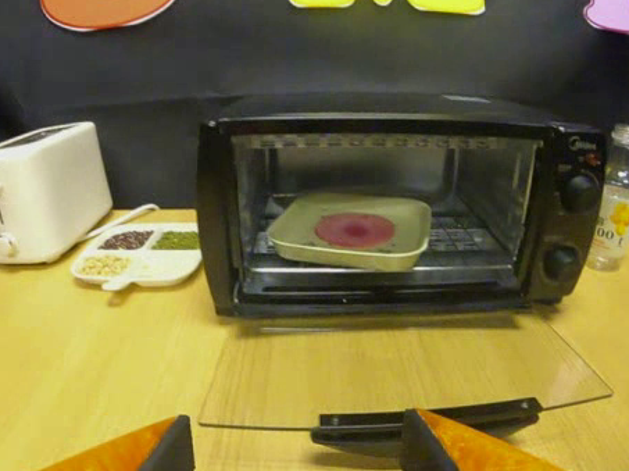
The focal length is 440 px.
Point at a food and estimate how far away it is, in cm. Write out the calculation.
Pixel: (360, 231)
Opposite edges: (314, 231), (395, 231)
Span in pixels = 395 - 314 = 81 px
Physical span ~ 7.7 cm
Distance = focal length * physical span / span in pixels = 440 * 7.7 / 81 = 41.8 cm
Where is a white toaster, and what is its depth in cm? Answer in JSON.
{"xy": [39, 189], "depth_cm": 44.2}
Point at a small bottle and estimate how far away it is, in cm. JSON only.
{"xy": [619, 203], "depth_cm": 39.3}
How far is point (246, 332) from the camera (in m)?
0.37
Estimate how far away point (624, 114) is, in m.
0.65
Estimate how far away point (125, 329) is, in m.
0.37
